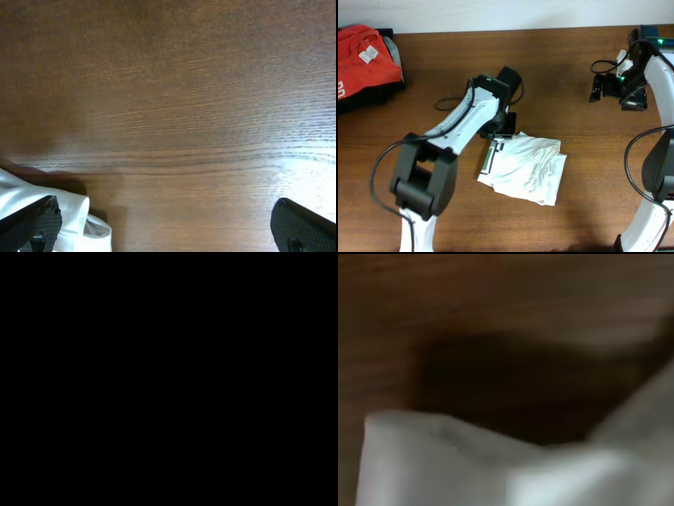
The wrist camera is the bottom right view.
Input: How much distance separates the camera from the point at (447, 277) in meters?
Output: 0.113 m
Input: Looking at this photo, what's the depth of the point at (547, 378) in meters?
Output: 0.125 m
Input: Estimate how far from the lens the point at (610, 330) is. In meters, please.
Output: 0.123 m
